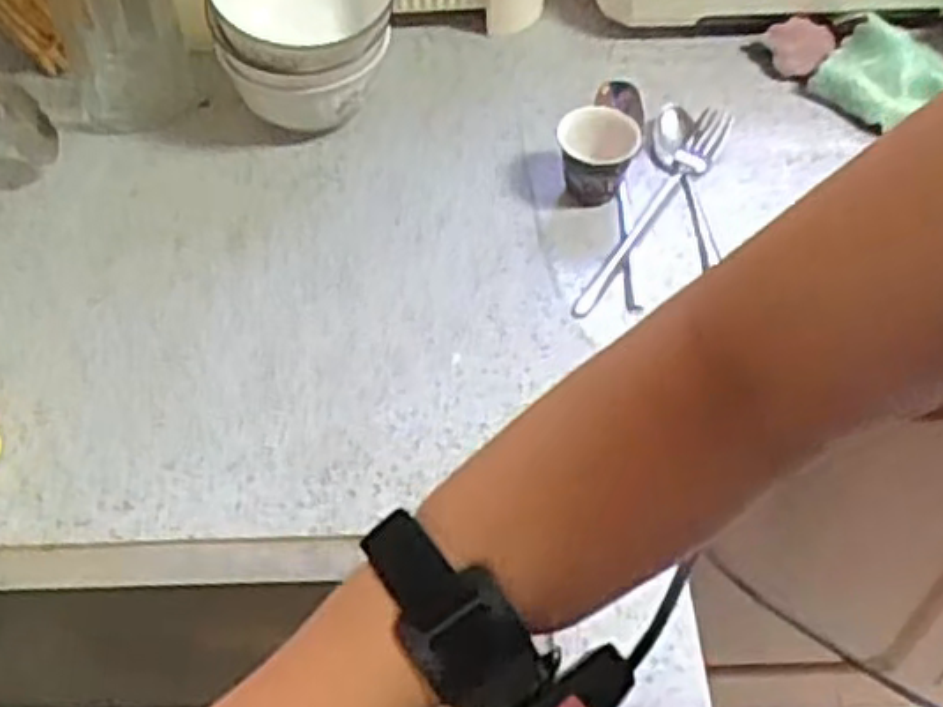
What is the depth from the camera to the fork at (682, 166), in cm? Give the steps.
Edge pixels: (675, 105), (581, 319)
True size across the view ~ 16.0 cm
Size in pixels = sqrt((675 - 581)**2 + (319 - 105)**2) = 234 px
Focal length ~ 1090 px
Depth = focal length * true size / size in pixels = 1090 * 16.0 / 234 = 74.5 cm
